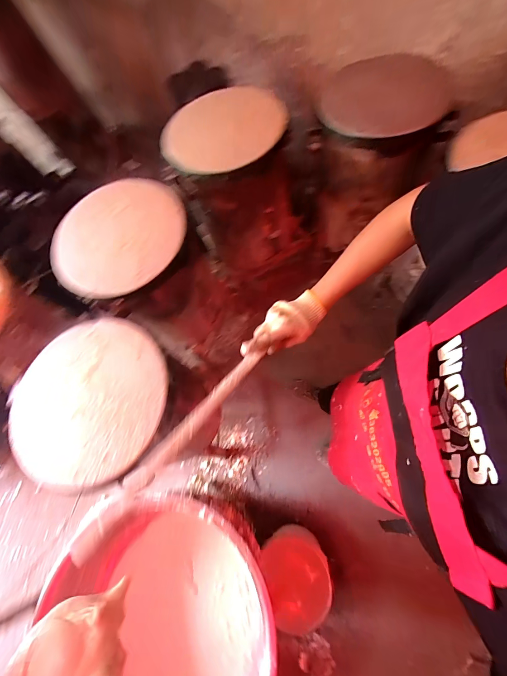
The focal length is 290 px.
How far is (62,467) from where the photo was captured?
2.038 ft

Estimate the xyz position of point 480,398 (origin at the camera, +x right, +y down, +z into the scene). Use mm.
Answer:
(182, 49, 230)

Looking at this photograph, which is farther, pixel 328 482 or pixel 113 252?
pixel 328 482

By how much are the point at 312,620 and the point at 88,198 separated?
150.2 cm

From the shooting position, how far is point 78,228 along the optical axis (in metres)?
0.764

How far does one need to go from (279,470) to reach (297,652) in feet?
2.166

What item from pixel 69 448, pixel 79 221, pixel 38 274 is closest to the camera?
pixel 69 448

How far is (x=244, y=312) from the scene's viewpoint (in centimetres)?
160.4

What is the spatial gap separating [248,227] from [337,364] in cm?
83.2

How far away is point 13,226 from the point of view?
53.27 inches

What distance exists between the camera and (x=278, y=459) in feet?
4.538

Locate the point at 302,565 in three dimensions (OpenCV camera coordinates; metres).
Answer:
(0.177, 0.832, 1.031)

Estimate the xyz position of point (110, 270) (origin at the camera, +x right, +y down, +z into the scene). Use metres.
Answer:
(-0.381, -0.178, 0.769)

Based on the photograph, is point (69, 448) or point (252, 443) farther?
point (252, 443)

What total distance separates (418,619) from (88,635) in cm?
134.8

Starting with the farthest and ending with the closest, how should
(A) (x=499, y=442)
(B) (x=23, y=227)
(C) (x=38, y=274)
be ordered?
1. (B) (x=23, y=227)
2. (C) (x=38, y=274)
3. (A) (x=499, y=442)

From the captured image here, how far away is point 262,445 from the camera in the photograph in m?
1.397

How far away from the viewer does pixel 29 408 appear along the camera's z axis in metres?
0.671

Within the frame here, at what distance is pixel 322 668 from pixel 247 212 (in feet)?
5.710

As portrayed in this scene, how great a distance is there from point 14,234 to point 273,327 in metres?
1.522

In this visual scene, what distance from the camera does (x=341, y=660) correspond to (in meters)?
1.068

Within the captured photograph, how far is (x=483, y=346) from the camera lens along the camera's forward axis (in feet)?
0.775

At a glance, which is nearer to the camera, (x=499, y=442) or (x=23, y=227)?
(x=499, y=442)
